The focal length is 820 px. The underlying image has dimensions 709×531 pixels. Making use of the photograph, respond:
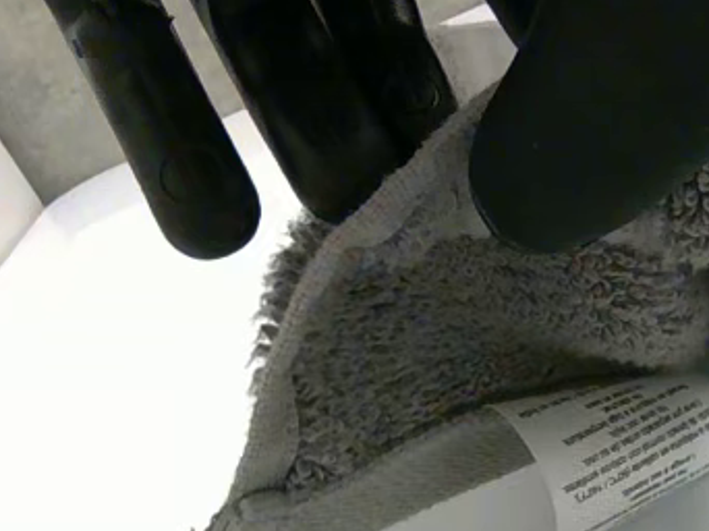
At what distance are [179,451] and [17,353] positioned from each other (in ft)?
0.585

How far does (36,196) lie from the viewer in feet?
2.244

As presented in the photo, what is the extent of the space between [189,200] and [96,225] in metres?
0.438

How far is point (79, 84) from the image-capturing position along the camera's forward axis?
661 mm

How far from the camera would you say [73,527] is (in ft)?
0.804

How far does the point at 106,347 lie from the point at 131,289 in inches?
2.08

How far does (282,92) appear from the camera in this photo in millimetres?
129

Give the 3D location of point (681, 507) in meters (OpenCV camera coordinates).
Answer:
(0.063, 0.047, 0.154)

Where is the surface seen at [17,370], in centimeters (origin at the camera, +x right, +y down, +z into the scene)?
(-14.8, 4.6, 37.9)

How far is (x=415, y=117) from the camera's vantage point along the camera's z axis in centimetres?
13.7

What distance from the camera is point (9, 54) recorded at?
2.127ft

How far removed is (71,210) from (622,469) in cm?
54.1

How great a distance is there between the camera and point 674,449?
0.488ft

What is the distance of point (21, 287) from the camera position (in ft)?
1.628
